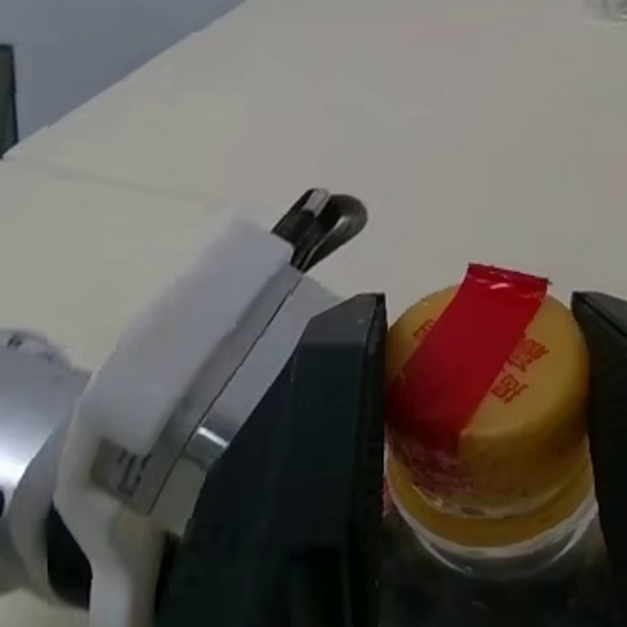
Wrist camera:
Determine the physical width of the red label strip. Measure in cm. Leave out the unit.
1.0
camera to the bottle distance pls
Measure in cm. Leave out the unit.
9.4
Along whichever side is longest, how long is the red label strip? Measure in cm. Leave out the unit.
2.4
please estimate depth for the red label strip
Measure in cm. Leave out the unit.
8.8
